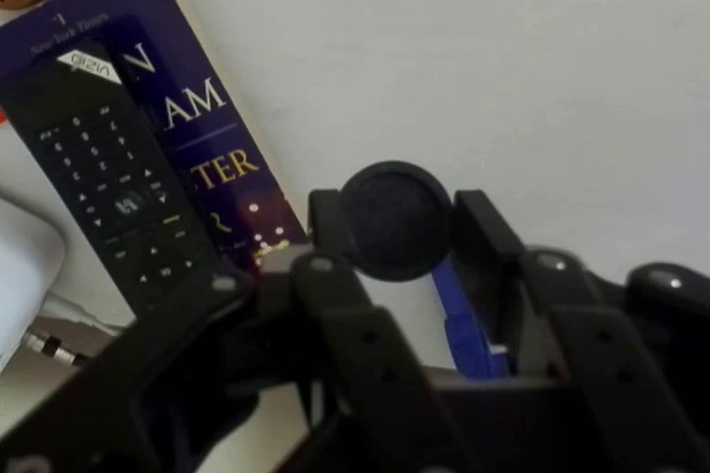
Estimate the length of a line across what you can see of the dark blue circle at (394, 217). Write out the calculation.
Real size ≈ 3.1 cm
Endpoints: (394, 161), (394, 281)
Size in the image = 281 - 161 = 120 px
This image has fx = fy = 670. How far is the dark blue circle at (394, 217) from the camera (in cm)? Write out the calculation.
Distance from the camera = focal length · real size / size in the image = 670 · 3.1 / 120 = 17.3 cm
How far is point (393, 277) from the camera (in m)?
0.17
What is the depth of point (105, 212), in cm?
30.0
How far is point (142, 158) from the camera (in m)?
0.29
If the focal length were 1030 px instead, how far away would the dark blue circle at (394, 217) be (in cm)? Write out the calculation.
Distance from the camera = focal length · real size / size in the image = 1030 · 3.1 / 120 = 26.6 cm
